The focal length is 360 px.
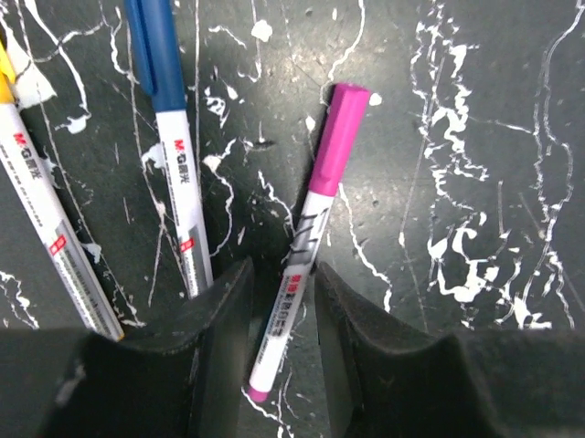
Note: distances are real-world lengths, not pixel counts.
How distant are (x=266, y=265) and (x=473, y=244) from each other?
0.316 feet

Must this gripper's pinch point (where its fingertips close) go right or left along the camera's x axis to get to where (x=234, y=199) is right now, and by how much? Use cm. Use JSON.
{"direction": "left", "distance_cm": 1.8}

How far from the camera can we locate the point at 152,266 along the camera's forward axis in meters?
0.144

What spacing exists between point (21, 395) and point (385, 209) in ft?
0.458

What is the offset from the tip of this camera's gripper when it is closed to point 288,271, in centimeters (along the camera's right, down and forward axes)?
(0.3, 0.1, -0.5)

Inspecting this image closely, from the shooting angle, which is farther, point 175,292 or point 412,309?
point 412,309

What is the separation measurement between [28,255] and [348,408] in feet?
0.428

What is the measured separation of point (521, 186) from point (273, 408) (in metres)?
0.157

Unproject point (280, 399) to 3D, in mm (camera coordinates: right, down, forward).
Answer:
(-3, 88, 175)

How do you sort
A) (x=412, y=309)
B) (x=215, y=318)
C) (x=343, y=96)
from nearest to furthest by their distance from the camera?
1. (x=215, y=318)
2. (x=343, y=96)
3. (x=412, y=309)

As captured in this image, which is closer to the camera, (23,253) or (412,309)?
(23,253)

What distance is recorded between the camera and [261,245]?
0.148m

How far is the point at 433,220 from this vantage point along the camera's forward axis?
15.8 cm

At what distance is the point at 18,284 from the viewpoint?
0.449ft

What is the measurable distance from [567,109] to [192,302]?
17.0 centimetres

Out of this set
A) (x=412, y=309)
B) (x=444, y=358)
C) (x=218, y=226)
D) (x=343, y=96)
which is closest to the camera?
(x=444, y=358)

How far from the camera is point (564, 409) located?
30 millimetres

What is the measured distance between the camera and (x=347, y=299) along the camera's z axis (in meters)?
0.099

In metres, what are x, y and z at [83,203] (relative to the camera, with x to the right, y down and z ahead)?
(-0.075, -0.006, 0.132)

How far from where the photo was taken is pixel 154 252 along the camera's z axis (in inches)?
5.58

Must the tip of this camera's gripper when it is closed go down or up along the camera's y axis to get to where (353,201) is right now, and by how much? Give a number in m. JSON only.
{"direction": "up", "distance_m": 0.027}

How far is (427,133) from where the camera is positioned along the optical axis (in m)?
0.145

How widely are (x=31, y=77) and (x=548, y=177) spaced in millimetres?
209

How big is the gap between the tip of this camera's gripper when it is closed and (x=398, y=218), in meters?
0.054

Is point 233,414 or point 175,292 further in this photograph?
point 175,292

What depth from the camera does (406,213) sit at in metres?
0.155

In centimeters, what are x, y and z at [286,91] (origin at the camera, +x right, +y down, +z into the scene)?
(0.0, -4.7, 13.1)
